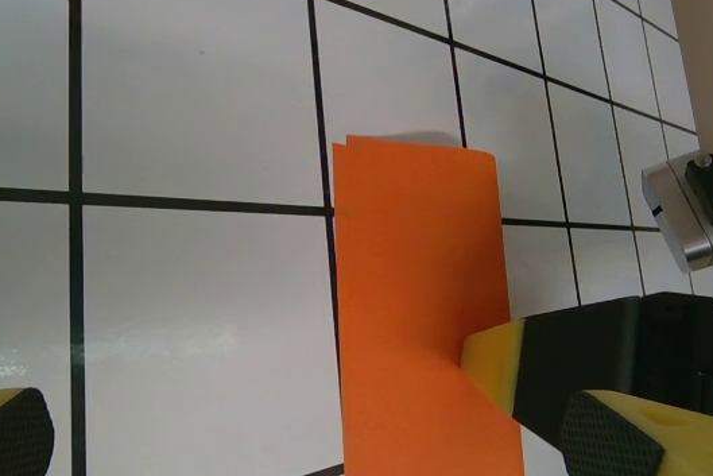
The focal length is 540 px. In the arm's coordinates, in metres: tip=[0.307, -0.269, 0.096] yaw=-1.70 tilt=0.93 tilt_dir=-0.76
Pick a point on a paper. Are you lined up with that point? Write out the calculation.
Paper: pixel (423, 340)
Where the gripper would land if lowered vertically: (126, 387)
Offset right in the image ≈ 0.135 m
Offset up in the image ≈ 0.017 m
Image right, in the arm's axes = (cos(yaw), sin(yaw)) = (cos(-1.70), sin(-1.70)) = (-0.129, -0.992)
Image up, in the arm's axes = (-sin(yaw), cos(yaw)) = (0.992, -0.129)
Move = offset right × image right + offset up × image up = 0.135 × (-0.129, -0.992) + 0.017 × (0.992, -0.129) = (-0.001, -0.136) m
New position = tip + move = (0.307, -0.269) + (-0.001, -0.136) = (0.306, -0.405) m
Distance to move = √((-0.001)² + (-0.136)²) = 0.136 m
Lined up (within 0.02 m)? 0.136 ≥ 0.02, so no
